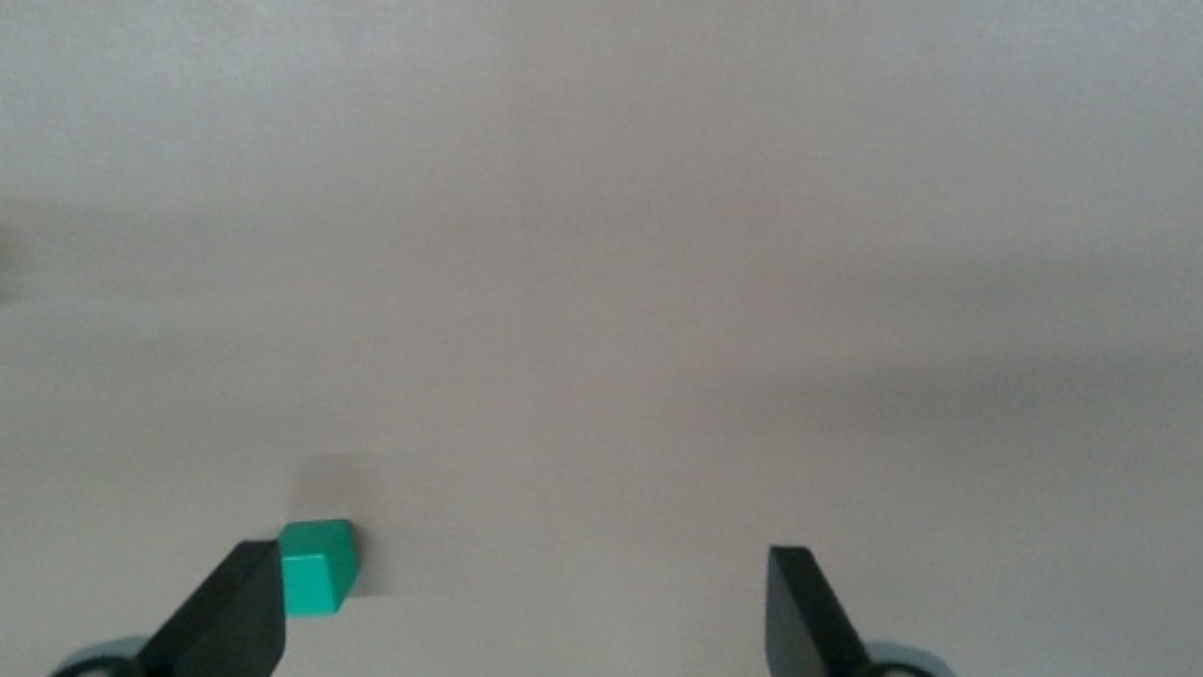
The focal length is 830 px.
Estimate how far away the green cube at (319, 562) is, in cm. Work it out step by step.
Physical size ≈ 6.6 cm
Edge pixels: (316, 522), (323, 616)
Size in pixels = sqrt((323 - 316)^2 + (616 - 522)^2) = 94 px
Distance = focal length * physical size / size in pixels = 830 * 6.6 / 94 = 58.3 cm
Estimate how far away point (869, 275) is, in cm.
56.6
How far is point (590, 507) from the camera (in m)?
0.611
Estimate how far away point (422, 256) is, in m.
0.575
